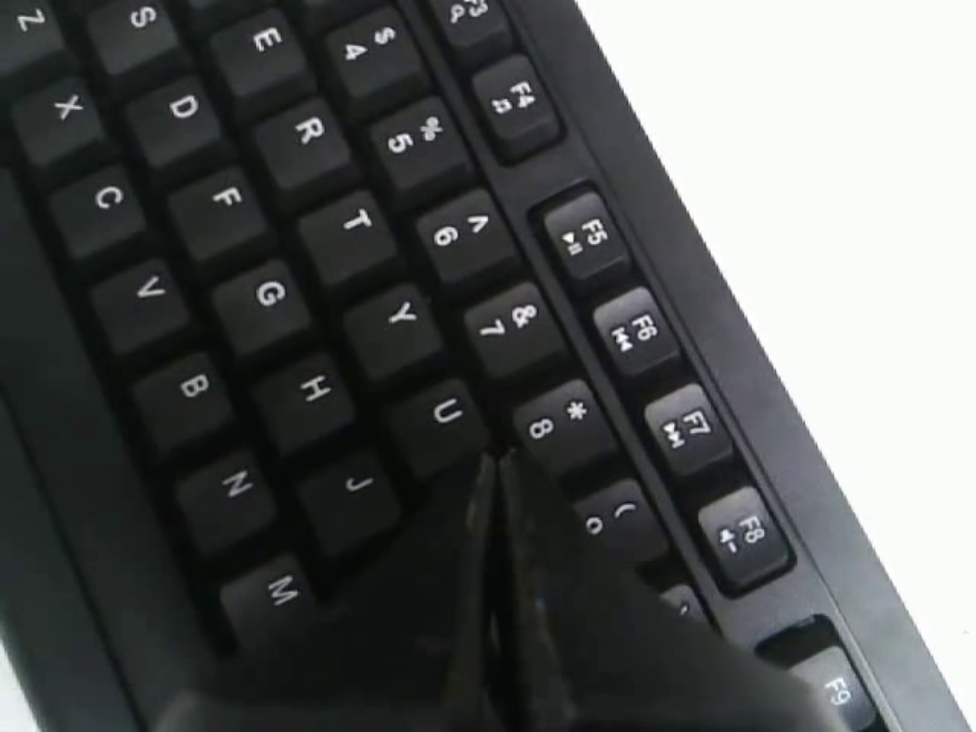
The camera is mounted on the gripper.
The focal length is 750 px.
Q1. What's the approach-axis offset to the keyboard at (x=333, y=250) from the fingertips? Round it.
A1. 3 cm.

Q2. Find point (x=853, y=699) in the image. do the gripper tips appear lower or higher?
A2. Higher.

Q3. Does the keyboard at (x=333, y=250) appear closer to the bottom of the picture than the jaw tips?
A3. No.

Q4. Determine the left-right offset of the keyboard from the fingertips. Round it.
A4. 3 cm to the left.

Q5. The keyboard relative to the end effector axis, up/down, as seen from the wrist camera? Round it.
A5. 4 cm up.

